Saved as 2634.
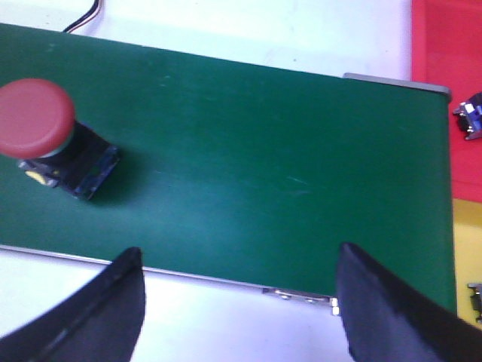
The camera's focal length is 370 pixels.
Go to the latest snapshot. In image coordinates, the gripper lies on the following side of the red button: right.
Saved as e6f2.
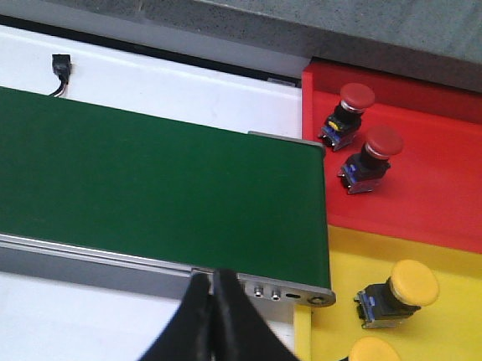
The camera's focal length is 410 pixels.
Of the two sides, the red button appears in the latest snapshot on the right.
